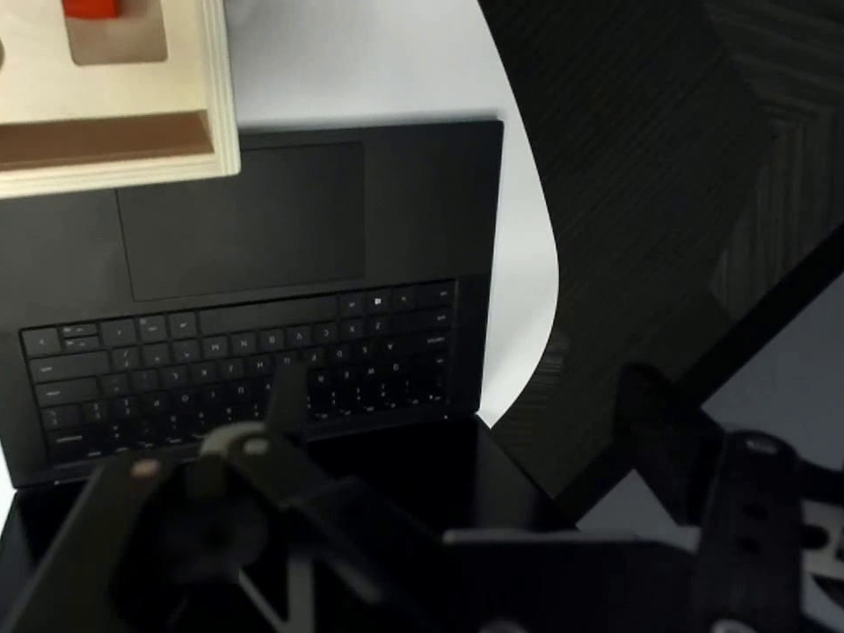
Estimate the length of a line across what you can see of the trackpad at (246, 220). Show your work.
Physical span ≈ 15.2 cm
Edge pixels: (123, 233), (363, 208)
Span in pixels = sqrt((363 - 123)^2 + (233 - 208)^2) = 241 px
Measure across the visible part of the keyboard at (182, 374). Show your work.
Physical span ≈ 29.0 cm
Edge pixels: (35, 397), (452, 333)
Span in pixels = sqrt((452 - 35)^2 + (397 - 333)^2) = 422 px
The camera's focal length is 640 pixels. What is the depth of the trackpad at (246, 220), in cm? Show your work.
Distance = focal length * physical span / span in pixels = 640 * 15.2 / 241 = 40.4 cm
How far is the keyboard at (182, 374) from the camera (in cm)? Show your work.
Distance = focal length * physical span / span in pixels = 640 * 29.0 / 422 = 44.0 cm
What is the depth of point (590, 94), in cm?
134.4
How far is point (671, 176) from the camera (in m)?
1.476
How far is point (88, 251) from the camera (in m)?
0.387
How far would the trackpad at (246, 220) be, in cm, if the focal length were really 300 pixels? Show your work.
Distance = focal length * physical span / span in pixels = 300 * 15.2 / 241 = 18.9 cm
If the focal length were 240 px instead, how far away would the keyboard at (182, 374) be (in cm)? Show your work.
Distance = focal length * physical span / span in pixels = 240 * 29.0 / 422 = 16.5 cm
